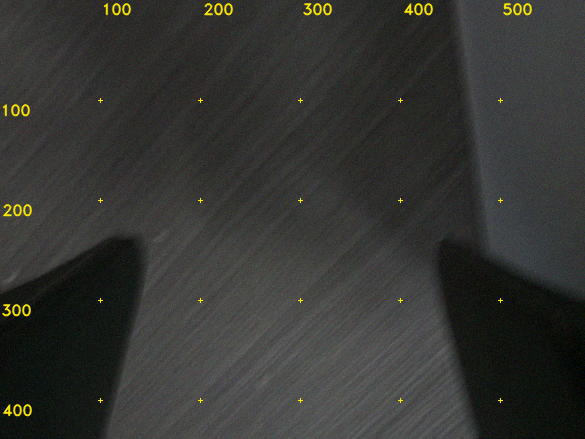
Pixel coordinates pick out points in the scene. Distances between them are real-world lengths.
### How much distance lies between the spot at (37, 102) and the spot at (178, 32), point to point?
around 5.1 centimeters

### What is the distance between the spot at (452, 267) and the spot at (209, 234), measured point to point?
around 8.7 centimeters

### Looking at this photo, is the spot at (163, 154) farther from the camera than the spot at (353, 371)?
no

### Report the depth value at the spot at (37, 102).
around 16.4 centimeters

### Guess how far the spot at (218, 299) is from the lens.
around 19.5 centimeters

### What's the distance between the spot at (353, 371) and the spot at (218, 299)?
around 6.3 centimeters

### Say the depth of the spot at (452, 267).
around 13.9 centimeters

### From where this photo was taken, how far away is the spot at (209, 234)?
around 18.5 centimeters

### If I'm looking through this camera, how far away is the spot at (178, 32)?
around 15.9 centimeters

